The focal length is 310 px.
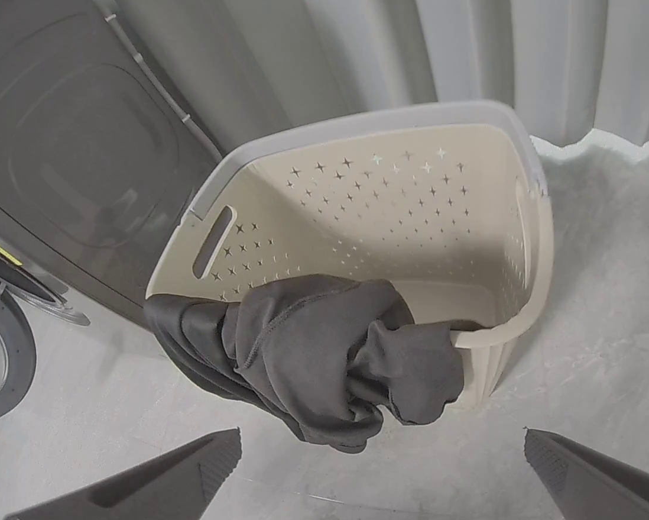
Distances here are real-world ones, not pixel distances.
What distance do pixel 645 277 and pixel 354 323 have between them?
22.34 inches

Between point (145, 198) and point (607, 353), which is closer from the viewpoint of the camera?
point (607, 353)

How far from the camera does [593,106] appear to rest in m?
0.497

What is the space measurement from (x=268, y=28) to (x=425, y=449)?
32.50 inches

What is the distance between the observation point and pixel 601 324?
37.2 centimetres

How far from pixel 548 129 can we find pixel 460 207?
453 millimetres

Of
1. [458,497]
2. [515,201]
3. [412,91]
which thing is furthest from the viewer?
[412,91]

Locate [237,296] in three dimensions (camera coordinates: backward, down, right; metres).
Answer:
(-0.438, 0.050, -0.124)

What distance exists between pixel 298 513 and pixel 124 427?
59.9 centimetres

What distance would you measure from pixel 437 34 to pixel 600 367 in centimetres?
67.6

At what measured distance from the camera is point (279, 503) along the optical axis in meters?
0.455

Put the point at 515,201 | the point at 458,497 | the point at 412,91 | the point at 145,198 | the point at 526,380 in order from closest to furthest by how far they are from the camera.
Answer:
the point at 515,201
the point at 458,497
the point at 526,380
the point at 145,198
the point at 412,91

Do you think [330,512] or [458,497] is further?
[330,512]

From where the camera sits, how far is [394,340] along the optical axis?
0.175 meters

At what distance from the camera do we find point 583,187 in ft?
1.714

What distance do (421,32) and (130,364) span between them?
3.791 ft

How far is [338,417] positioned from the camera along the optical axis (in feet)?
0.802

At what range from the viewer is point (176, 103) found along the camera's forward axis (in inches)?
22.73

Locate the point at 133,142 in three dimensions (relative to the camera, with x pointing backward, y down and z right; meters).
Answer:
(-0.491, -0.205, -0.341)

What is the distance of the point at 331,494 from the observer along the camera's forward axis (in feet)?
1.407

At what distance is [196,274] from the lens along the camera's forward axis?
39.2 cm

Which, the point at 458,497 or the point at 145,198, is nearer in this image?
the point at 458,497

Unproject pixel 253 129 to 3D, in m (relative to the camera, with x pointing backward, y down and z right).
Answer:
(-0.754, -0.328, -0.184)
